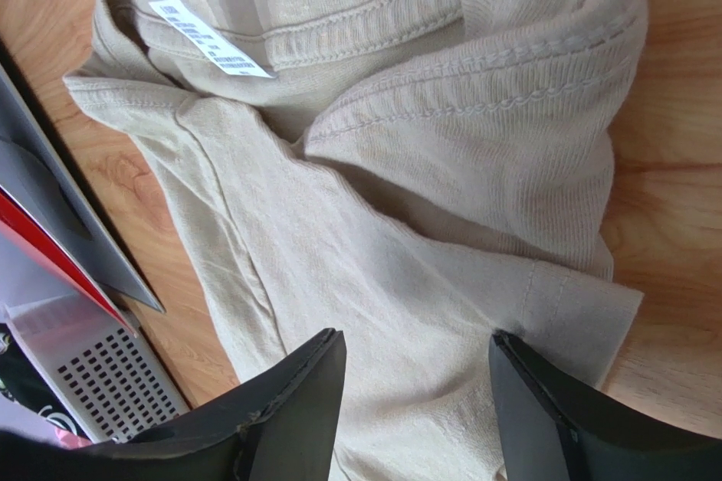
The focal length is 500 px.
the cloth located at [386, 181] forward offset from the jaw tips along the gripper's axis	2.8 cm
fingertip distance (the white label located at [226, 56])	10.7 cm
